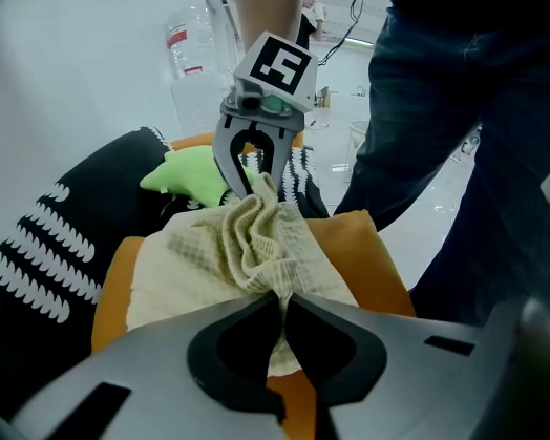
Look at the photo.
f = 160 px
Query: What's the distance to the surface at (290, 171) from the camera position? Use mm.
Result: 550mm.
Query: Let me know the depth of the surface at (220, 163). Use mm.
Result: 168mm.
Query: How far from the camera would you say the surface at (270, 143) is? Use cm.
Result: 18.6cm.
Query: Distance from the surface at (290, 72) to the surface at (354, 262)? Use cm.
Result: 24.0cm.
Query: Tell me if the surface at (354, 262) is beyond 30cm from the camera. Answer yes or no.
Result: No.
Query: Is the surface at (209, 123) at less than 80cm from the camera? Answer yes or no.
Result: No.
